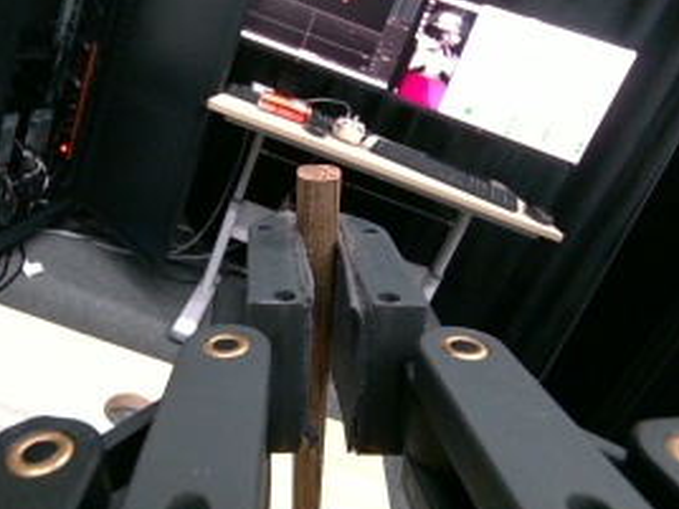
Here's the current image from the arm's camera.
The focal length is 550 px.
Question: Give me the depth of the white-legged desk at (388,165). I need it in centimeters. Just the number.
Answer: 149.9

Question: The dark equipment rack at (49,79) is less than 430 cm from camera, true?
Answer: Yes.

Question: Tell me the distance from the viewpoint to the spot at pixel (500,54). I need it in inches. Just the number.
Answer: 66.3

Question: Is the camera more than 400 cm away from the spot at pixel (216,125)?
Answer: No.

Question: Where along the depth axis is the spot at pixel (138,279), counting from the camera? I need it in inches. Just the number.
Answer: 73.9

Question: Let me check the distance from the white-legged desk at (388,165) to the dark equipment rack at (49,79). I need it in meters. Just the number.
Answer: 1.211

